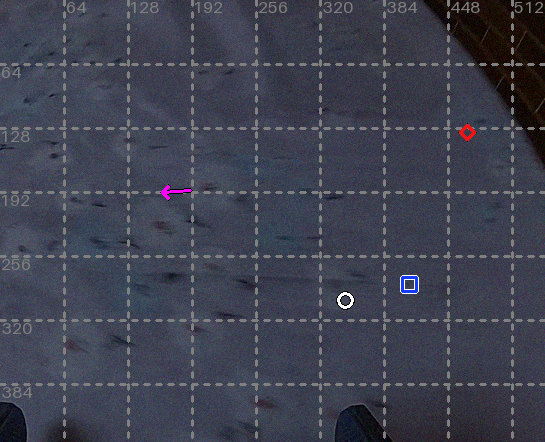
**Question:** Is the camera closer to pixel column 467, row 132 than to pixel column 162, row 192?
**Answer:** No

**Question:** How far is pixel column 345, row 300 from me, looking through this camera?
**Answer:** 6.2 inches

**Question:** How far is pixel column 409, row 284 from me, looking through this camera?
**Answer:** 6.7 inches

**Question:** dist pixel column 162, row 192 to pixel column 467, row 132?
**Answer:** 7.7 inches

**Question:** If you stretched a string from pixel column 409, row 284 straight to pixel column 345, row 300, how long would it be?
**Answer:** 1.3 inches

